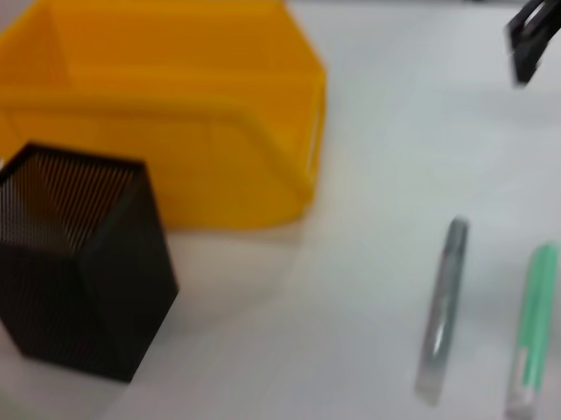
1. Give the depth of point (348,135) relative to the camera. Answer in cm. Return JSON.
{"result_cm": 48.2}
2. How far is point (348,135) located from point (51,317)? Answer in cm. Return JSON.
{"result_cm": 27.5}
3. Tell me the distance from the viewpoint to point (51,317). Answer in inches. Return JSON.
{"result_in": 11.9}
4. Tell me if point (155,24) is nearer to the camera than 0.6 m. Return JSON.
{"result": true}
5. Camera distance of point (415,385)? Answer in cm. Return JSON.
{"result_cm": 31.8}
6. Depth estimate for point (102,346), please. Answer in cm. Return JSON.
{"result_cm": 31.0}
